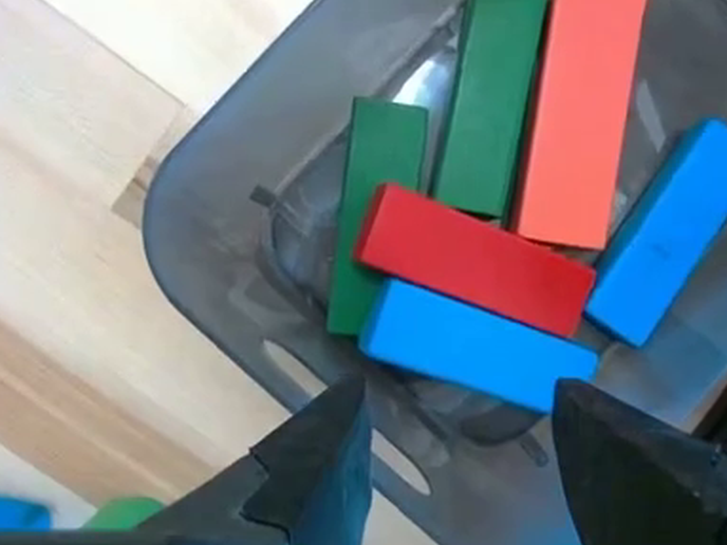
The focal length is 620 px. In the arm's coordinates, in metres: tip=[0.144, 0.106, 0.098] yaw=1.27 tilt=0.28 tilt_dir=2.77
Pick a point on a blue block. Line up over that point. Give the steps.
Blue block: pixel (429, 333)
Going straight down, the gripper lands at: (436, 337)
Error right in the image ≈ -0.003 m
Error up in the image ≈ 0.001 m
Image right, in the arm's axes = (cos(yaw), sin(yaw)) = (cos(1.27), sin(1.27)) = (0.296, 0.955)
Image up, in the arm's axes = (-sin(yaw), cos(yaw)) = (-0.955, 0.296)
Move = error right × image right + error up × image up = -0.003 × (0.296, 0.955) + 0.001 × (-0.955, 0.296) = (-0.002, -0.003) m
Target = tip + move = (0.144, 0.106) + (-0.002, -0.003) = (0.142, 0.103) m
Length of the move = √((-0.002)² + (-0.003)²) = 0.004 m
Lined up already (within 0.02 m)? 0.004 < 0.02, so yes
